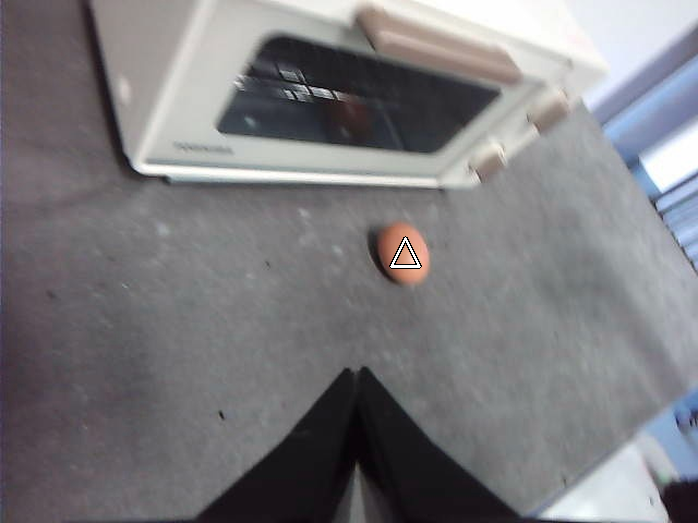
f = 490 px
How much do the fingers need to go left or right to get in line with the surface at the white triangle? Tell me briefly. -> 1.6 inches to the right, more or less.
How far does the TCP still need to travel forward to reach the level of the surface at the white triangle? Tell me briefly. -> 12.3 inches along the approach axis.
